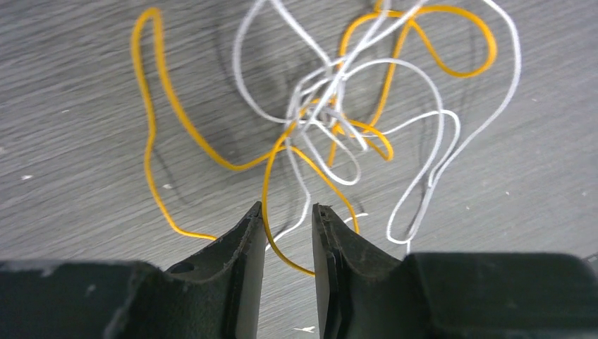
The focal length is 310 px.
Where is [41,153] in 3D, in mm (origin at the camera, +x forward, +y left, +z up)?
(126, 108, 7)

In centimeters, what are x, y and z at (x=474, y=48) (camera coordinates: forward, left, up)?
(15.4, -9.0, 6.2)

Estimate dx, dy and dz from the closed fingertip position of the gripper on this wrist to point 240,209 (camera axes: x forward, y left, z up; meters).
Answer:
(0.022, 0.030, -0.004)

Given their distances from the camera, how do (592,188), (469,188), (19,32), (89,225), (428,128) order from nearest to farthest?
1. (19,32)
2. (89,225)
3. (428,128)
4. (469,188)
5. (592,188)

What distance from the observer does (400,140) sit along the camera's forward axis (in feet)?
0.574

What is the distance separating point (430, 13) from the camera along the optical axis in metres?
0.138

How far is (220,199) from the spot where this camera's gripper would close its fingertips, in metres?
0.042

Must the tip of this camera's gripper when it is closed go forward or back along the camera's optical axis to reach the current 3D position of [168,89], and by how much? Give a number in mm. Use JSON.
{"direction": "back", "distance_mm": 23}

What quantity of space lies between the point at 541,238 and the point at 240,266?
33.2cm

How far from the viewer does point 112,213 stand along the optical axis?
151 mm

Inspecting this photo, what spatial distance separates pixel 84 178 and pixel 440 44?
17.9cm

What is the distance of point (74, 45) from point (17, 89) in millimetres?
28

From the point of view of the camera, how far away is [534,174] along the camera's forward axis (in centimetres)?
22.9

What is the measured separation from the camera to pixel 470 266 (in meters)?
0.034

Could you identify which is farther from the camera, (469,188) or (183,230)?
(469,188)

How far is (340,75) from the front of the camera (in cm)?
14.3

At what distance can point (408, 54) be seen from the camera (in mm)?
146

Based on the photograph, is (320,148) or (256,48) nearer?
(256,48)

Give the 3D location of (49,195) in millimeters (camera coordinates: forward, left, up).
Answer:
(137, 114, -11)

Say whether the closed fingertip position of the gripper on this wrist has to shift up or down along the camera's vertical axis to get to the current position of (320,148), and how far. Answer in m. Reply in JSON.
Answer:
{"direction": "up", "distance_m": 0.030}

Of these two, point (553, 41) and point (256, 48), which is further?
point (553, 41)

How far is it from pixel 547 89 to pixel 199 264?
219mm

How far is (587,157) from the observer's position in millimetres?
235

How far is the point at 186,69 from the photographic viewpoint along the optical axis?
124 millimetres

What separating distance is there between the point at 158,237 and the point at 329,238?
0.113 meters

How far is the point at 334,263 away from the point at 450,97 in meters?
0.133

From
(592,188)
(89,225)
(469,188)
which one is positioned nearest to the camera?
(89,225)
